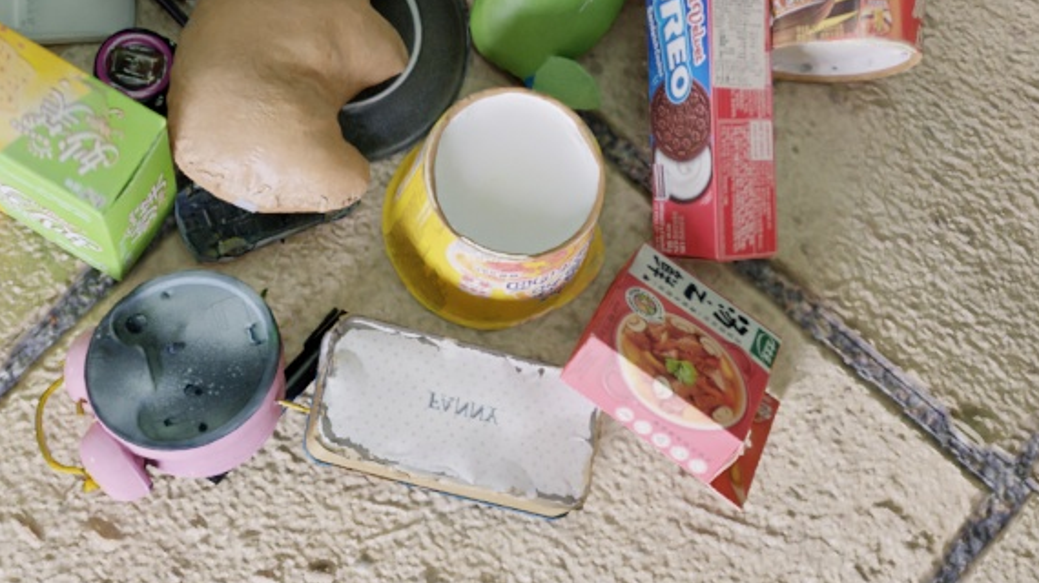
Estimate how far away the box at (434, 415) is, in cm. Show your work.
Edges: (317, 381), (595, 451)
True span ≈ 16.9 cm
Apparent span = √((595 − 317)² + (451 − 381)²) = 287 px
Focal length ≈ 1670 px
Distance from the camera = focal length × true span ÷ apparent span = 1670 × 16.9 ÷ 287 = 98.3 cm
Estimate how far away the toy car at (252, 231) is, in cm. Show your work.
Edges: (179, 189), (344, 216)
True span ≈ 10.5 cm
Apparent span = √((344 − 179)² + (216 − 189)²) = 167 px
Distance from the camera = focal length × true span ÷ apparent span = 1670 × 10.5 ÷ 167 = 105.0 cm
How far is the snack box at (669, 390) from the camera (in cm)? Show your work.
Edges: (594, 311), (768, 436)
True span ≈ 12.6 cm
Apparent span = √((768 − 594)² + (436 − 311)²) = 214 px
Distance from the camera = focal length × true span ÷ apparent span = 1670 × 12.6 ÷ 214 = 98.3 cm
